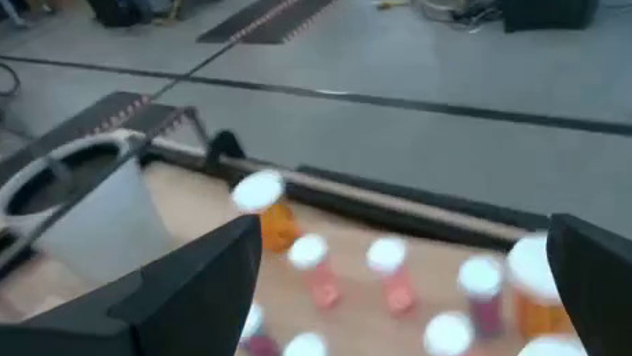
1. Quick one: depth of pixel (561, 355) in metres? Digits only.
0.23
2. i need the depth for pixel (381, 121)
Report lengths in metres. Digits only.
2.17
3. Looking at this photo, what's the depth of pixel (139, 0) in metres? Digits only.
4.63
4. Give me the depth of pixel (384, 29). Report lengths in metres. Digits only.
3.06
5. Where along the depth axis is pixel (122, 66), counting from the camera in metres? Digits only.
3.88
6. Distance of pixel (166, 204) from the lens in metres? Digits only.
0.66
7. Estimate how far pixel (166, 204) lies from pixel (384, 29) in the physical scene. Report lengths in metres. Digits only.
2.72
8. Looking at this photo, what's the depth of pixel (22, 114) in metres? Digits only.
3.50
